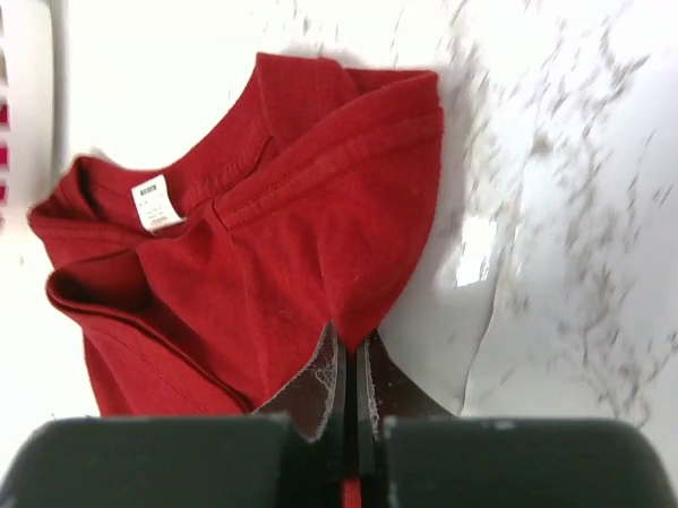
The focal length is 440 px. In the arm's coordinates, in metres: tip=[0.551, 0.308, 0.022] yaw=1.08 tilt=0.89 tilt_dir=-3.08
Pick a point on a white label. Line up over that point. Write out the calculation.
White label: pixel (156, 214)
Spot straight below the gripper: (364, 330)
Gap right in the image ≈ -0.102 m
Gap up in the image ≈ 0.041 m
Image right, in the arm's axes = (cos(yaw), sin(yaw)) = (cos(1.08), sin(1.08)) = (0.471, 0.882)
Image up, in the arm's axes = (-sin(yaw), cos(yaw)) = (-0.882, 0.471)
Move = gap right · image right + gap up · image up = -0.102 · (0.471, 0.882) + 0.041 · (-0.882, 0.471) = (-0.084, -0.071) m
Goal = tip + move = (0.551, 0.308) + (-0.084, -0.071) = (0.467, 0.237) m
Length of the move = √((-0.084)² + (-0.071)²) = 0.110 m
Lined up already (within 0.02 m)? 0.110 ≥ 0.02, so no
